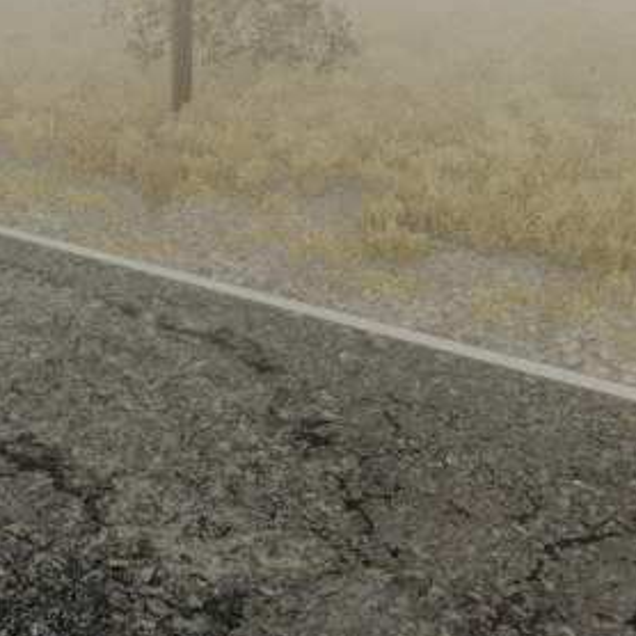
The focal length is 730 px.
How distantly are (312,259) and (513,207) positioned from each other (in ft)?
5.79

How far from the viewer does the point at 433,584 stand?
348 cm

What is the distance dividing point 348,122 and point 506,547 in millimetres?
6764

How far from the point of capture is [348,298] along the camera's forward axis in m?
6.18

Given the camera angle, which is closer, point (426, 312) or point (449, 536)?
point (449, 536)

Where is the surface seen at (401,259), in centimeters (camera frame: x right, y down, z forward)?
(69, -52, 675)

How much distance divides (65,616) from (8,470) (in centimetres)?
110

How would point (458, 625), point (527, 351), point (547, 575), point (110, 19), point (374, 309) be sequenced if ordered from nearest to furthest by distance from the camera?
point (458, 625) → point (547, 575) → point (527, 351) → point (374, 309) → point (110, 19)

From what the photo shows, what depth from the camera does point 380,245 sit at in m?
6.84

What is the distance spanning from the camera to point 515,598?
3460mm

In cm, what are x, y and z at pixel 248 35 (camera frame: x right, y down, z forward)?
(-116, -454, 1166)

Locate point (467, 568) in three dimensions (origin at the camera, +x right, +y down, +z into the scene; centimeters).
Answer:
(65, 115, 358)

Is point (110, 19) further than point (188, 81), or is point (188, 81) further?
point (110, 19)

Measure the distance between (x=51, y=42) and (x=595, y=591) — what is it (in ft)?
54.0

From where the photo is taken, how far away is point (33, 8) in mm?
21113

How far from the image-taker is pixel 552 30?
13.6 m

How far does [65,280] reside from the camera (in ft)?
19.7

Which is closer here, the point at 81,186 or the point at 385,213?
the point at 385,213

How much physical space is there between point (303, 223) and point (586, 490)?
4193 millimetres

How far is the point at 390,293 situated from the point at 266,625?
3555mm

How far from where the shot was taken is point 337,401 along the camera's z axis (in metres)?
4.67

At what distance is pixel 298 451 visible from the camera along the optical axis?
4225 mm

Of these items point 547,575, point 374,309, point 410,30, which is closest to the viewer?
point 547,575
